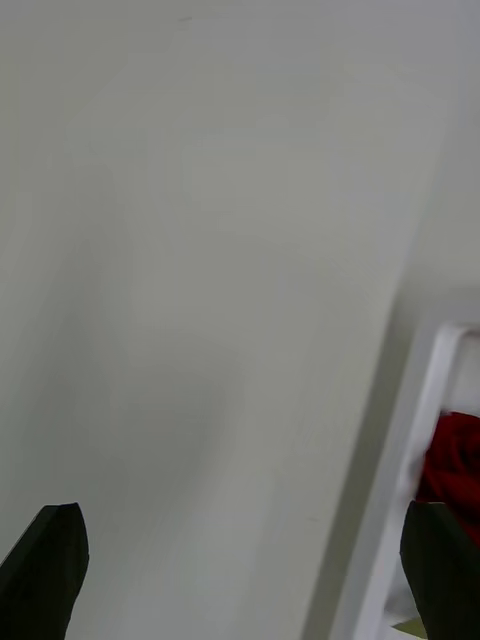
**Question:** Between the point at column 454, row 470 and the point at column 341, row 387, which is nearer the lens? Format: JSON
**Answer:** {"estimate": "point at column 454, row 470"}

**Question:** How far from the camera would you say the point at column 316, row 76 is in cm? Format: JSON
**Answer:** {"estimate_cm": 23.6}

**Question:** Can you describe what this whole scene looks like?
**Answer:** A mostly bare, pale surface fills the view, with the dark tips of a gripper at the lower left and lower right. Along the right edge is part of a white tray or box holding something deep red and folded-looking, with a bit of yellowish-green near the bottom.

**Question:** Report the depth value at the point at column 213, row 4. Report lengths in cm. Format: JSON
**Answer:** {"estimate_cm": 23.6}

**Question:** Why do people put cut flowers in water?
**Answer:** Water keeps the cut stems hydrated so the flowers stay fresh longer.

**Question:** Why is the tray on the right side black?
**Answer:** The tray on the right is actually white, not black.

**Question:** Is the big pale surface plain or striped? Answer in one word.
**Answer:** Plain

